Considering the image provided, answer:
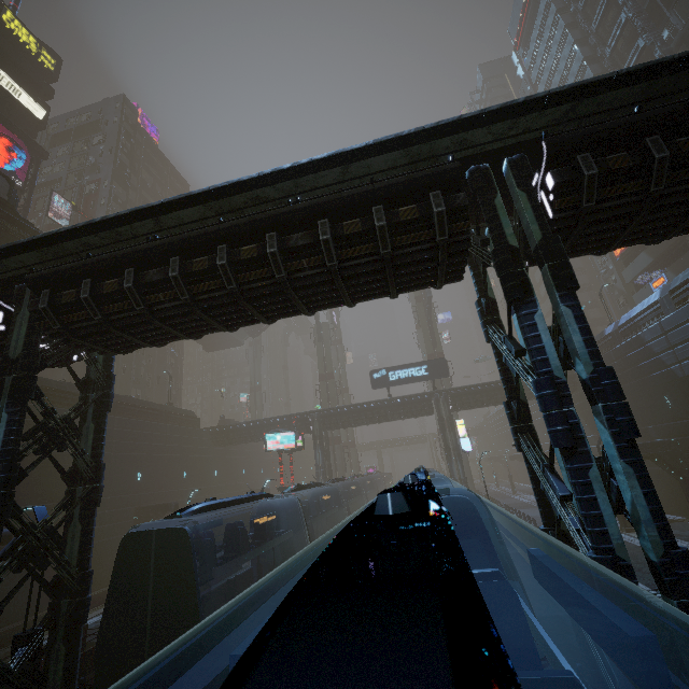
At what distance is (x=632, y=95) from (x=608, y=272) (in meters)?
45.3

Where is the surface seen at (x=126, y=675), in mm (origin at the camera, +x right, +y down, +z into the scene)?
(-4922, 7474, 7777)

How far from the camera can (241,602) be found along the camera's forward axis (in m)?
9.81

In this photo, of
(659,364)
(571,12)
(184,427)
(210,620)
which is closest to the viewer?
(210,620)

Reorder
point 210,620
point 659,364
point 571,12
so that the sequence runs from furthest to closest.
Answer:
point 571,12 → point 659,364 → point 210,620

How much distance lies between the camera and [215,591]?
40.8ft

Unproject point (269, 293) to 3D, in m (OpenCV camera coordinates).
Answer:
(-2.05, -1.40, 9.43)

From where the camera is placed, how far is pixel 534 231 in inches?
298

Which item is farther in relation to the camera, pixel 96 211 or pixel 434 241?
pixel 96 211

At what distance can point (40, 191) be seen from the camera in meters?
49.4

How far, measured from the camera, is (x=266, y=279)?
888 centimetres

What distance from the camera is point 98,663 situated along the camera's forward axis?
7.98 m

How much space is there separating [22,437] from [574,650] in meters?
16.8

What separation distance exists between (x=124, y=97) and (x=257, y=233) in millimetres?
62578

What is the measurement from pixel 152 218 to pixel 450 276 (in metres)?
7.94

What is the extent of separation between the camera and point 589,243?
29.0ft

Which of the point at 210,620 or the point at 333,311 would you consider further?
the point at 333,311

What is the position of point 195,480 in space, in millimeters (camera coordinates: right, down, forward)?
(-15608, 14256, 36062)

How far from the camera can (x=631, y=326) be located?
82.8ft

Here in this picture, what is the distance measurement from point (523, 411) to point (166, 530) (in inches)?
375

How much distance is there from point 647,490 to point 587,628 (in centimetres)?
487

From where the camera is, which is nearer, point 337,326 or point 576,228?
point 576,228

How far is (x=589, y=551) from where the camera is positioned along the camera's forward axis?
5875 mm
